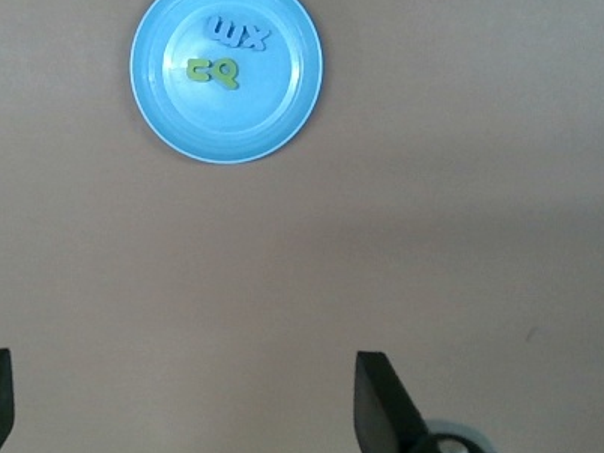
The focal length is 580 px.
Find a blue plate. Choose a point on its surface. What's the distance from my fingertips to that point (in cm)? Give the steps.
Where the fingertips would meet: at (183, 385), depth: about 16.4 cm
Blue plate: at (226, 51), depth: about 62.0 cm
Ahead = object depth - fingertip depth = 62.0 - 16.4 = 45.6 cm
Right of the fingertips: about 1.7 cm
Down from the fingertips: about -18.2 cm
Total distance = sqrt(ahead^2 + right^2 + down^2) = sqrt(45.6^2 + 1.7^2 + (-18.2)^2) = 49.1 cm
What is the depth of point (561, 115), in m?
0.622
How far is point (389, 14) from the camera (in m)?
0.615
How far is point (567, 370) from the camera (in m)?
0.657
